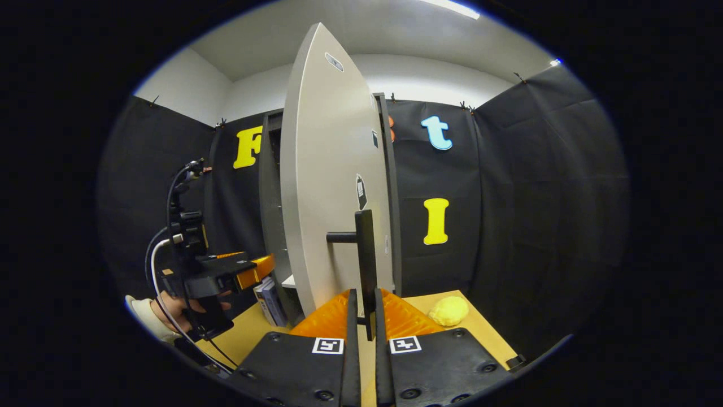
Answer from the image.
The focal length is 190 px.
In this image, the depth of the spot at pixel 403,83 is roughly 974 millimetres.
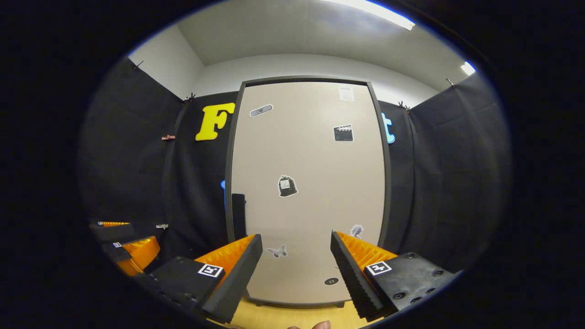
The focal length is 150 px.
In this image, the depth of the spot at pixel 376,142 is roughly 263 millimetres.
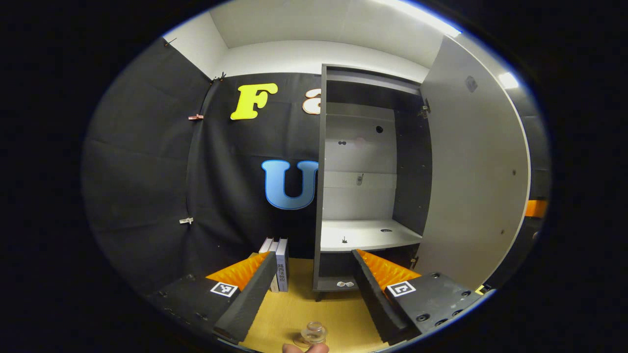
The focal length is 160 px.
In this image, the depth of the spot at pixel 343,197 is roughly 672 millimetres.
